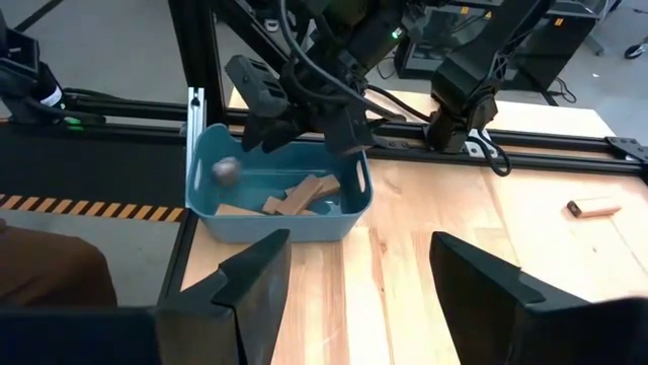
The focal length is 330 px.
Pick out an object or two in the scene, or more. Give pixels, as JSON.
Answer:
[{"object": "teal tray", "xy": [281, 223]}]

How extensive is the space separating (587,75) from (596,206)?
8.892 ft

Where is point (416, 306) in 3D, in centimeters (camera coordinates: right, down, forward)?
(10.6, 14.1, 37.7)

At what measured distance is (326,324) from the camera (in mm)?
353

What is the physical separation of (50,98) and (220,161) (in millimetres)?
251

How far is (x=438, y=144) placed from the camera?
0.512m

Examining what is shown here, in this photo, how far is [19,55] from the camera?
394mm

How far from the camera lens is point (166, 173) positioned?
450 mm

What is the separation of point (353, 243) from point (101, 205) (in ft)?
1.059

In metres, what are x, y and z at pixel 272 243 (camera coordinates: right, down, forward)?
(-0.014, 0.016, 0.091)

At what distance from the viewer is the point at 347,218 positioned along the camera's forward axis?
0.352 m

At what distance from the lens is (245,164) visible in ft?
1.507

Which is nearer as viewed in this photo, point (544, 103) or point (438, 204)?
point (438, 204)

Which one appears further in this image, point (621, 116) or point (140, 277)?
point (621, 116)

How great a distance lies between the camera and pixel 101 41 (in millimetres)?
2075

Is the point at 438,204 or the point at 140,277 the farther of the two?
the point at 438,204

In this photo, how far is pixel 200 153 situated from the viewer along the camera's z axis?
0.392 meters

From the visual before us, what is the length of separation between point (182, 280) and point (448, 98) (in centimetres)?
40.9
